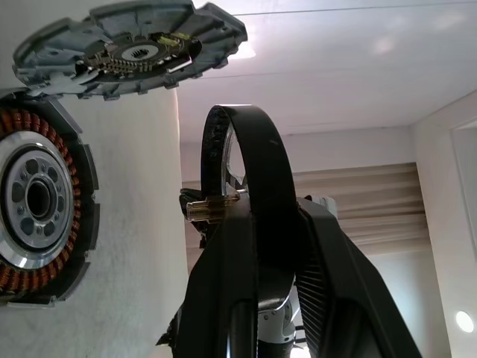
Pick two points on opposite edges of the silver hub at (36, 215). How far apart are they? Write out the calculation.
Actual size ≈ 6.1 cm
Edge pixels: (36, 133), (36, 268)
Size in pixels = 268 - 133 = 135 px
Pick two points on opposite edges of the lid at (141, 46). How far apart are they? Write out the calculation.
Actual size ≈ 8.2 cm
Edge pixels: (14, 70), (244, 27)
Size in pixels = √((244 - 14)² + (70 - 27)²) = 234 px
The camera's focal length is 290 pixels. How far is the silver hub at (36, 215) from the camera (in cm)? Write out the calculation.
Distance from the camera = focal length × actual size / size in pixels = 290 × 6.1 / 135 = 13.1 cm
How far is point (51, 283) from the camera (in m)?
0.137
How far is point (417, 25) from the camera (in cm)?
94.8
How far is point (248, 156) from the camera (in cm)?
9.2
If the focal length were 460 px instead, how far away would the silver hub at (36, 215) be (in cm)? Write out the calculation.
Distance from the camera = focal length × actual size / size in pixels = 460 × 6.1 / 135 = 20.8 cm
